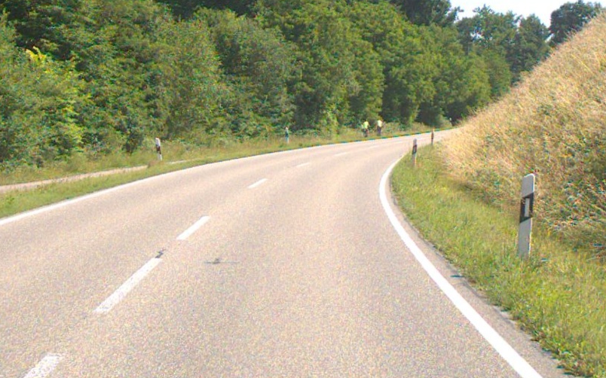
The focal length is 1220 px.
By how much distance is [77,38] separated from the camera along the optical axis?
185 feet

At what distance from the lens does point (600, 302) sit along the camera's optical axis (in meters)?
9.75

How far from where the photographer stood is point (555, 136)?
2354 cm

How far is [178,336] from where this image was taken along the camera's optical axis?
886 centimetres

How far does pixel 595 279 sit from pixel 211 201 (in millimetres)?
13263

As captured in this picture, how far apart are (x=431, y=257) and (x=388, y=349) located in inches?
233

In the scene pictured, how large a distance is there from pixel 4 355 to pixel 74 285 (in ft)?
11.1

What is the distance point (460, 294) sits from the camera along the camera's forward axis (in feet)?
36.2

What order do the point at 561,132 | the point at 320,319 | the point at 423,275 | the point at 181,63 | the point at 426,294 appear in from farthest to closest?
the point at 181,63 → the point at 561,132 → the point at 423,275 → the point at 426,294 → the point at 320,319

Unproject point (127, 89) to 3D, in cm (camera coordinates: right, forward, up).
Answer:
(-861, 5919, 461)

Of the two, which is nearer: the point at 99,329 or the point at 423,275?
the point at 99,329

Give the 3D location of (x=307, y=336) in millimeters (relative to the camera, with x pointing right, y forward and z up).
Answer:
(29, 8852, -1017)

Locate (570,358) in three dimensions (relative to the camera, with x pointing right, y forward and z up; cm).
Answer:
(172, 793, -104)

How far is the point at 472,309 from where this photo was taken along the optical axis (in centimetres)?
1020

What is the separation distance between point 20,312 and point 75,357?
79.8 inches

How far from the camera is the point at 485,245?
45.7 feet

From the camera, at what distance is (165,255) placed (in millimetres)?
14033

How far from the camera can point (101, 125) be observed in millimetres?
56919

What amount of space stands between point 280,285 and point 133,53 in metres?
53.2

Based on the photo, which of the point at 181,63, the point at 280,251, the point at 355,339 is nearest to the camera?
the point at 355,339

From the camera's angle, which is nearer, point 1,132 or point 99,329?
point 99,329

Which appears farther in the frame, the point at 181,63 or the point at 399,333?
the point at 181,63

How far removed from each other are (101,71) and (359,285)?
46.9 metres
